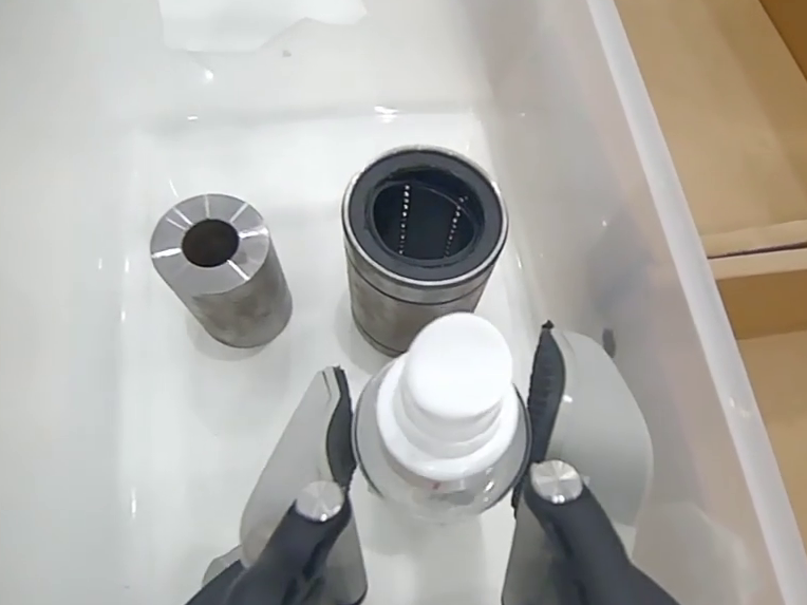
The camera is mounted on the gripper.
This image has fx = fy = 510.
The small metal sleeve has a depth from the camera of 162 mm.
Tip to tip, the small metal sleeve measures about 58 mm.
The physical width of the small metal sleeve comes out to 36 mm.
